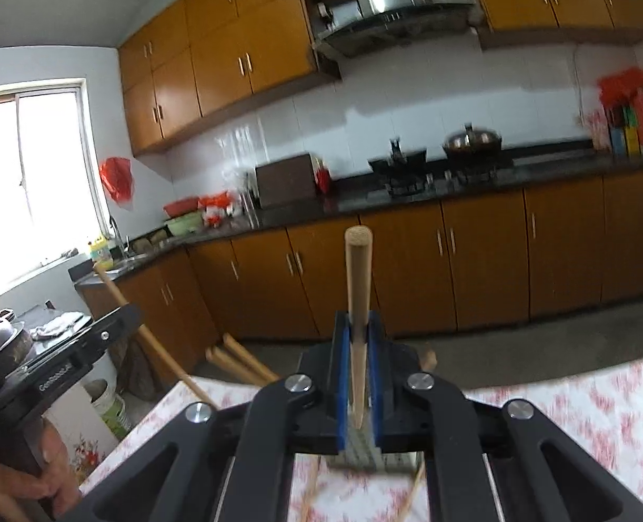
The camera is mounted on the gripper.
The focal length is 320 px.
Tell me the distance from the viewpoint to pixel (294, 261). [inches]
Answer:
Close to 66 inches.
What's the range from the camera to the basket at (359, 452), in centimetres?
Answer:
The basket at (359, 452) sits about 35 centimetres away.
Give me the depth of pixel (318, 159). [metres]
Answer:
2.01 metres from the camera.
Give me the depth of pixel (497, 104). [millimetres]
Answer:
Pixel (497, 104) sits about 1496 millimetres away.
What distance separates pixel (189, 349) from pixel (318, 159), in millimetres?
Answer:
Approximately 1455 millimetres.
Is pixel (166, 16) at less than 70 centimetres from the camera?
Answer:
Nope
